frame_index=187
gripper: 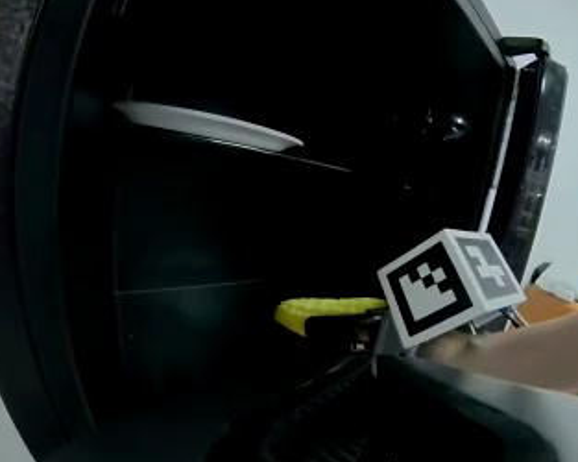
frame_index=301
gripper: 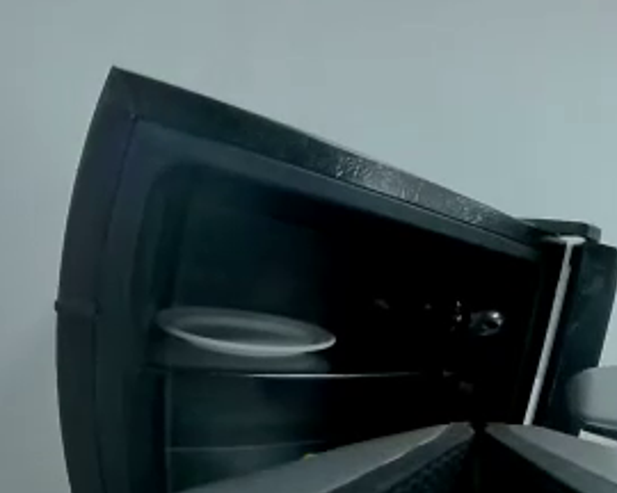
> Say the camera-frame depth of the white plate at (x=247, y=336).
33.6 cm
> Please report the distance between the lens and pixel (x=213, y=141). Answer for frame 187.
19.0 cm
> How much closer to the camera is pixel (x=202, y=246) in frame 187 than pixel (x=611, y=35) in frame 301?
32.1 cm
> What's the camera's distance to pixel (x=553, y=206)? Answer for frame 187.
93.8 cm
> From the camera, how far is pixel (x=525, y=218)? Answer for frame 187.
22.0 cm
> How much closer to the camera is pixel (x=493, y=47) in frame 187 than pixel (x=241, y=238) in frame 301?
29.8 cm
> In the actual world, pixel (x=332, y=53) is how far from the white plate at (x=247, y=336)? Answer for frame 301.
81.7 cm
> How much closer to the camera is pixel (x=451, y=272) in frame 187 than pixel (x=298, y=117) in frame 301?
74.5 cm
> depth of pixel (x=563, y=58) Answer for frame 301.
77.7 cm
